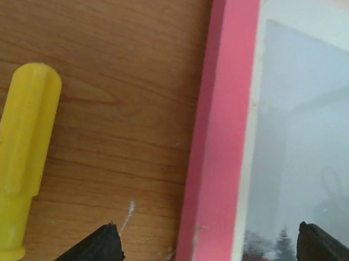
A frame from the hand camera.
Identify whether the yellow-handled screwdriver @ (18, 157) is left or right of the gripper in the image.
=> left
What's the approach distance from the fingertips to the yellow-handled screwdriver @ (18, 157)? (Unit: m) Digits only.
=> 0.030
